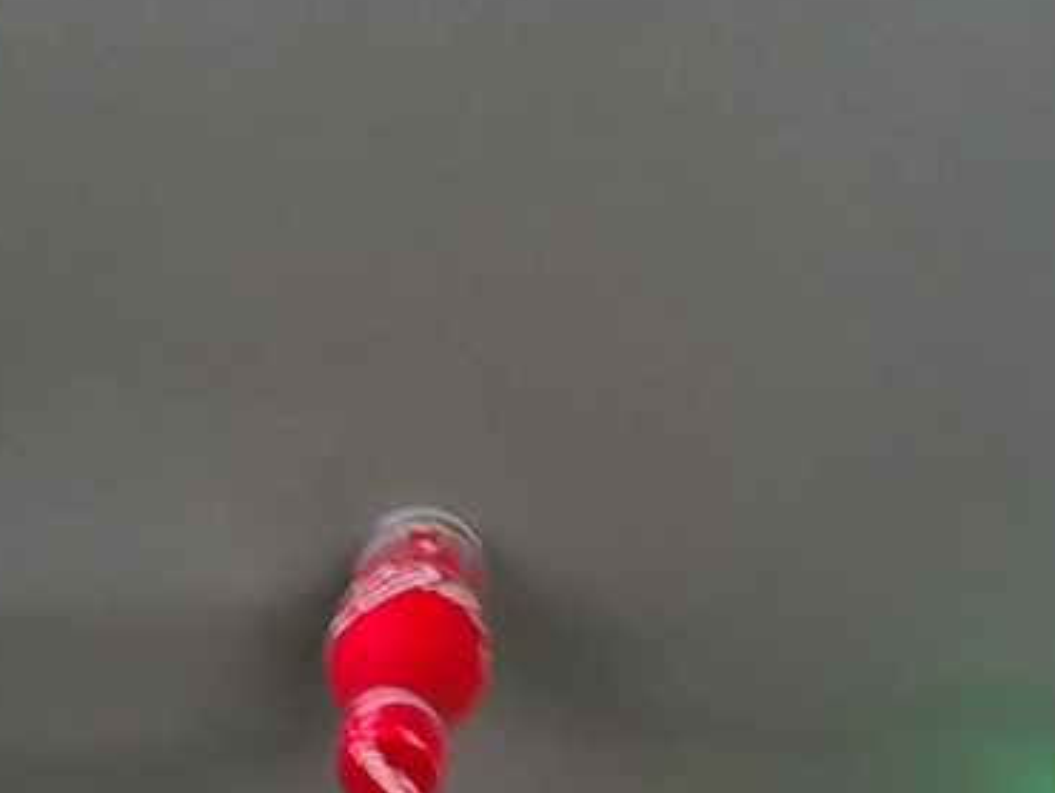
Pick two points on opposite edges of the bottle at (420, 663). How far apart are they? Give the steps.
True size ~ 5.2 cm
Edge pixels: (326, 663), (489, 663)
Size in the image = 489 - 326 = 163 px
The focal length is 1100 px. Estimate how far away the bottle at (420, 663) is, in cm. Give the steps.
Distance from the camera = focal length * true size / size in the image = 1100 * 5.2 / 163 = 35.1 cm
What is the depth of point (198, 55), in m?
0.395
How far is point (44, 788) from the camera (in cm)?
46.8
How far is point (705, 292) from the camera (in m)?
0.421
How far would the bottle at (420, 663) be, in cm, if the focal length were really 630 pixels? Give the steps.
Distance from the camera = focal length * true size / size in the image = 630 * 5.2 / 163 = 20.1 cm
